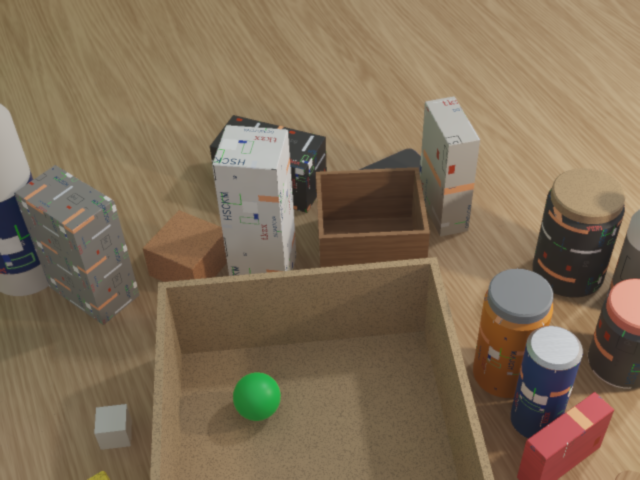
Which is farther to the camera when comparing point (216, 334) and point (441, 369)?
point (216, 334)

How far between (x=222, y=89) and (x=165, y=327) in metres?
0.574

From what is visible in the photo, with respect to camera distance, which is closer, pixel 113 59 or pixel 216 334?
pixel 216 334

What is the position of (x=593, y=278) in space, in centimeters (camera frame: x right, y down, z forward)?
(32.1, 4.5, 103.7)

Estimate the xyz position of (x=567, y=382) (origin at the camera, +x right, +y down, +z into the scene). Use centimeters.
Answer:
(24.0, 13.8, 85.6)

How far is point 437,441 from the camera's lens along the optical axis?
3.053ft

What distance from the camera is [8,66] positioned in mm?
1438

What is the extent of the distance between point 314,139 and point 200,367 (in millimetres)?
345

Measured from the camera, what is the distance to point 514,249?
1.123 metres

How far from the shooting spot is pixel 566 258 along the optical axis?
1015 millimetres

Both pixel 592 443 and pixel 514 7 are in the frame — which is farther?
pixel 514 7

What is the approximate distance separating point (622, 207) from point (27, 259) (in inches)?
27.25

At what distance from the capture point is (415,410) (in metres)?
0.958

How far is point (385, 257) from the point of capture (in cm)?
105.7

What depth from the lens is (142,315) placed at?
3.495ft

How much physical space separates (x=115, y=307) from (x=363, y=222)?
13.21 inches

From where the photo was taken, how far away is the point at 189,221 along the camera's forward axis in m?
1.102
